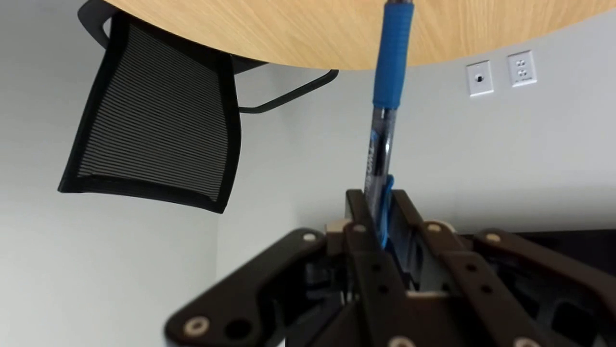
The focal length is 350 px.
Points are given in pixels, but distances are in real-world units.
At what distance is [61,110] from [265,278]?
4.082 feet

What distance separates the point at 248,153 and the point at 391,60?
5.392 ft

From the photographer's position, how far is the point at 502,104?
1252mm

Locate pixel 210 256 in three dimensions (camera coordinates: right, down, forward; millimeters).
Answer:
(-458, 373, 1605)

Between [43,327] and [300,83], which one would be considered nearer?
[43,327]

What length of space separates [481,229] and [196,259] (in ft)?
3.748

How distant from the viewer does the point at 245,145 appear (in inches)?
69.55

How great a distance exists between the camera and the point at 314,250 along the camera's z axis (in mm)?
113

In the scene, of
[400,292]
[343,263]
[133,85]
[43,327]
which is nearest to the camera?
[400,292]

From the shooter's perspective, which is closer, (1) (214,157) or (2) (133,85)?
(2) (133,85)

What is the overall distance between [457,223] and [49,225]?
129.8 centimetres

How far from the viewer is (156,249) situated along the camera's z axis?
4.466 ft

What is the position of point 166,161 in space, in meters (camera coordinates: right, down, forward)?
(-0.365, -0.034, 0.891)

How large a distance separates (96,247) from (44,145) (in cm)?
35.5

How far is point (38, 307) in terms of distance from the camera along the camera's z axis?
3.289 feet

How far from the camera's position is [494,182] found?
1.208 m

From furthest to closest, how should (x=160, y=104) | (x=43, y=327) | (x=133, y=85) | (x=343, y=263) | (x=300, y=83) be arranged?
(x=300, y=83)
(x=43, y=327)
(x=160, y=104)
(x=133, y=85)
(x=343, y=263)

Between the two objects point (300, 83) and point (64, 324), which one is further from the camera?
point (300, 83)

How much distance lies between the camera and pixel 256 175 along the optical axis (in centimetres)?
169.5

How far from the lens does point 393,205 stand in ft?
0.510

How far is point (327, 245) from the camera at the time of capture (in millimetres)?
124

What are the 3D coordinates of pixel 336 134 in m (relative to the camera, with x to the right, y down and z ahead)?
(0.114, -0.177, 1.550)

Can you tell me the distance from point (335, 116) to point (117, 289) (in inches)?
42.31
